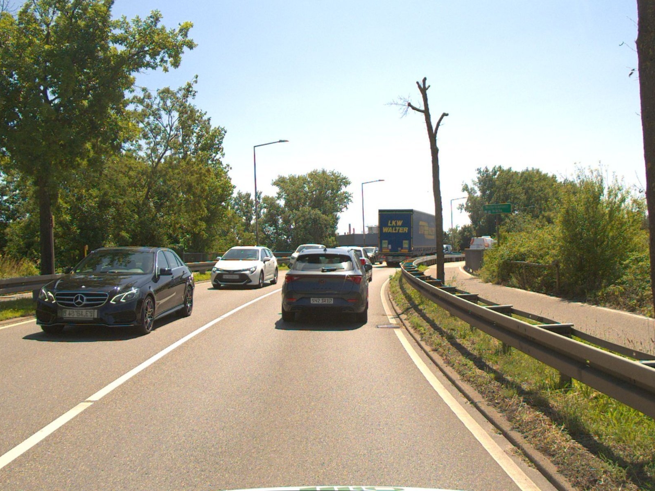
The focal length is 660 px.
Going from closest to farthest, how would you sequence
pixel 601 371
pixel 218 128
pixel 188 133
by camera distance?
pixel 601 371 → pixel 188 133 → pixel 218 128

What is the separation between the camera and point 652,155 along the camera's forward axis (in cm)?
551

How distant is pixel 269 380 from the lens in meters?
7.54

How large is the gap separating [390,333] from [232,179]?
30.0 metres

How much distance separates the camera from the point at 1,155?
1823 centimetres

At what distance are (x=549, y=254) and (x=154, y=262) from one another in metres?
9.89

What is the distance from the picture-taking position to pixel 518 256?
787 inches

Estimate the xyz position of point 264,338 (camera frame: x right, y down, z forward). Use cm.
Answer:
(-105, 146, 1091)

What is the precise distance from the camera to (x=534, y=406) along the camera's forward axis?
5.78 metres

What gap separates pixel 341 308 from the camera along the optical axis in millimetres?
12243

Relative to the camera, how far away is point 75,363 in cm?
862

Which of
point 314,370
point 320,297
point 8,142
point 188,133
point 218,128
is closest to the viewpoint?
point 314,370

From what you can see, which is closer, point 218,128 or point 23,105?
point 23,105

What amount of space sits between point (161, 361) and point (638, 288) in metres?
9.23

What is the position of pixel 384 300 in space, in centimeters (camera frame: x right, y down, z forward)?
(156, 142, 1813)

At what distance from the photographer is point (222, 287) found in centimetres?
2347

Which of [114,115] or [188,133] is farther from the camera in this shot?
[188,133]

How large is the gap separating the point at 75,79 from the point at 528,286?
13034mm

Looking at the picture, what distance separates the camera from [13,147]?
1592 cm

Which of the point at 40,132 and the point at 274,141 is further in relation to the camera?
the point at 274,141

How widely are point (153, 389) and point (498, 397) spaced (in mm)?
3581

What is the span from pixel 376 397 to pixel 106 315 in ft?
20.6

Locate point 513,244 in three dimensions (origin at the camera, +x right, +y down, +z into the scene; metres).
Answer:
(5.73, -0.03, 20.50)
